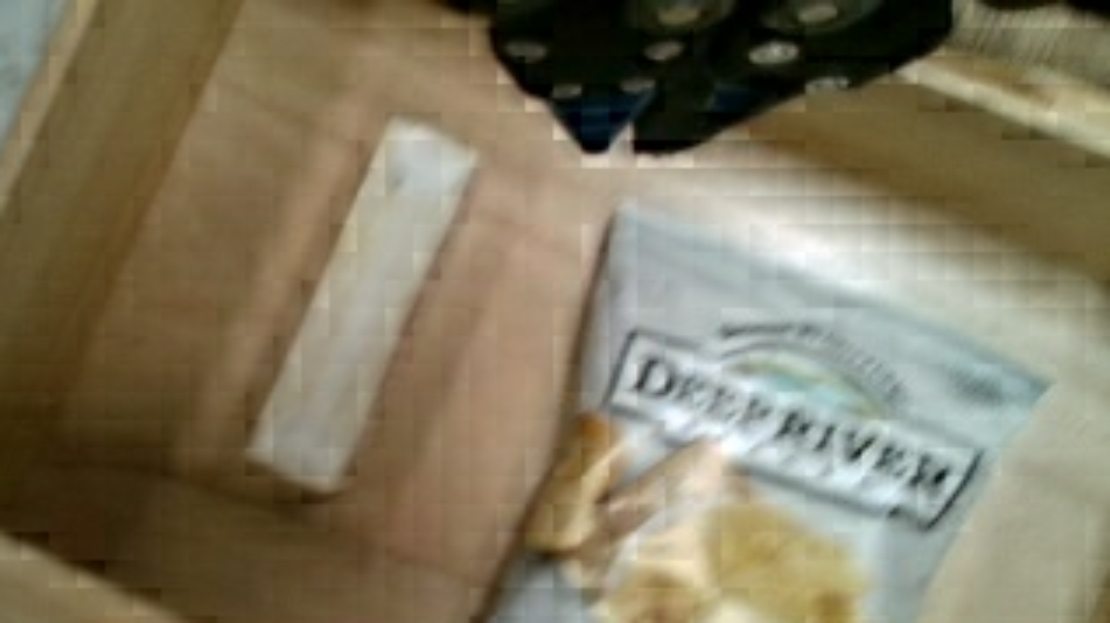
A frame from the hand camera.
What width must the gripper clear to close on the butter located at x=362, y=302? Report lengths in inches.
The width across the butter located at x=362, y=302 works out to 1.2 inches.
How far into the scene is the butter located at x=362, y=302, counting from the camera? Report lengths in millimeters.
Seen from the camera, the butter located at x=362, y=302 lies at a depth of 332 millimeters.
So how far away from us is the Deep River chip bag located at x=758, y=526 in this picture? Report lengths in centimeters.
The camera is separated from the Deep River chip bag located at x=758, y=526 by 30.9 centimeters.
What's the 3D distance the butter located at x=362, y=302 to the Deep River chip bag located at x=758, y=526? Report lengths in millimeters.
The vector from the butter located at x=362, y=302 to the Deep River chip bag located at x=758, y=526 has a length of 134 millimeters.
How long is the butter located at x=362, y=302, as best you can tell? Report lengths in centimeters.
In the real world, the longest dimension of the butter located at x=362, y=302 is about 11.8 centimeters.
